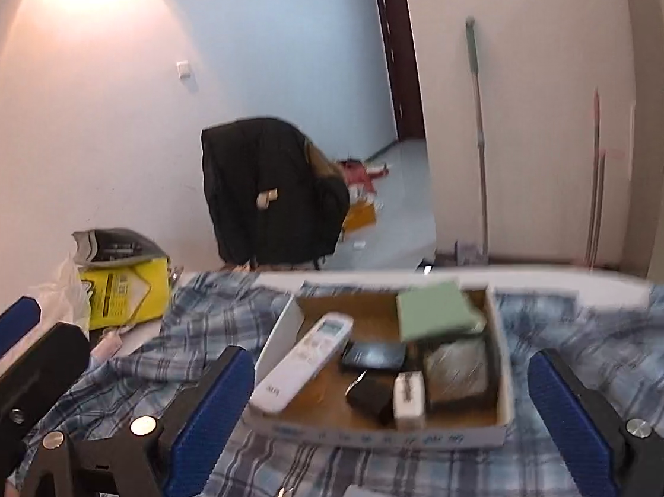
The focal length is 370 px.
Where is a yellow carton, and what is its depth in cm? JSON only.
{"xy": [123, 295], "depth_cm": 52.3}
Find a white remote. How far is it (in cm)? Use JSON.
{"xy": [307, 364], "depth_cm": 34.2}
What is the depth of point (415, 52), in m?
1.430
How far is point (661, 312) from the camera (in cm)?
31.0
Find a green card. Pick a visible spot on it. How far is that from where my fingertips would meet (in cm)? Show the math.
Where the fingertips would meet: at (390, 349), depth ≈ 12.9 cm
Green card: at (434, 310), depth ≈ 35.5 cm
Forward = object depth - fingertip depth = 35.5 - 12.9 = 22.6 cm
Right of the fingertips ≈ 4.5 cm
Down from the fingertips ≈ 2.4 cm
Straight-line distance = √(forward² + right² + down²) = √(22.6² + 4.5² + 2.4²) = 23.2 cm
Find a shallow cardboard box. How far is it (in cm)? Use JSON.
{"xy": [390, 438], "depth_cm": 27.0}
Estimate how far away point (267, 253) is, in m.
1.541
